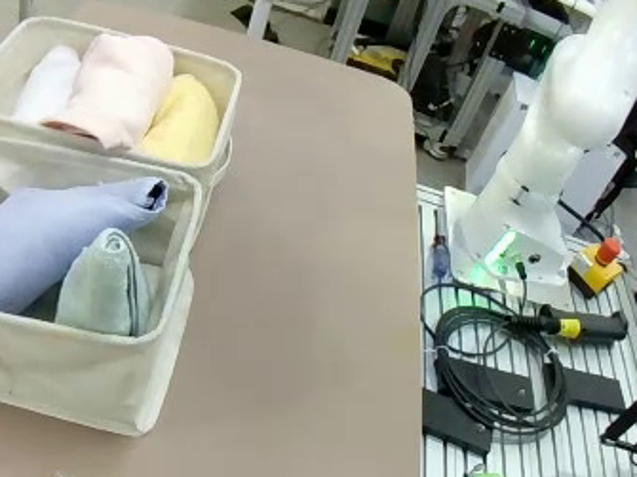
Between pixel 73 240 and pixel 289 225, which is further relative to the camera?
pixel 289 225

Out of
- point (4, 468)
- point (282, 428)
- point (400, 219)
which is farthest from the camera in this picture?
point (400, 219)

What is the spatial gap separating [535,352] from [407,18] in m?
2.40

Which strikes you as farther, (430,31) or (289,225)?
(430,31)

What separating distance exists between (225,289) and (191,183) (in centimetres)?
14.6

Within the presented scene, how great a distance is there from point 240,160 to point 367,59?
6.873ft

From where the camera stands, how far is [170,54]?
810 mm

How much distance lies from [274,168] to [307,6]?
9.293 ft

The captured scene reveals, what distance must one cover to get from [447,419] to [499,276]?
31.9 centimetres

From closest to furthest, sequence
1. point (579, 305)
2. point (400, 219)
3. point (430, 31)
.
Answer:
point (400, 219) < point (579, 305) < point (430, 31)

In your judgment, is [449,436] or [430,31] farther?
[430,31]

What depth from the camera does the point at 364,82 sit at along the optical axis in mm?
1182

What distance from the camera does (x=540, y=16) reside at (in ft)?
7.04

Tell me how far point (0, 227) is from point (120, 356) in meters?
0.19

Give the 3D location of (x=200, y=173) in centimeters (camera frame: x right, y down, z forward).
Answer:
(-11.6, -6.5, 67.8)

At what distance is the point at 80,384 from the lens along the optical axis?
1.750 feet

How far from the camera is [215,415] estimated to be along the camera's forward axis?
628 millimetres

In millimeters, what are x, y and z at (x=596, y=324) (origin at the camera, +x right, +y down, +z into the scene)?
(470, 135, 1092)

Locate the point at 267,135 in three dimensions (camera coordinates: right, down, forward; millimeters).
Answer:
(-71, -147, 974)

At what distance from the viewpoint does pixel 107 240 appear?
0.47m

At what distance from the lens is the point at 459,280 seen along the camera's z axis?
1.10 metres

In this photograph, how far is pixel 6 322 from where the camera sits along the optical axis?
1.582ft

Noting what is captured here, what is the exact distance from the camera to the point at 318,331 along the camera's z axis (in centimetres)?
74.3
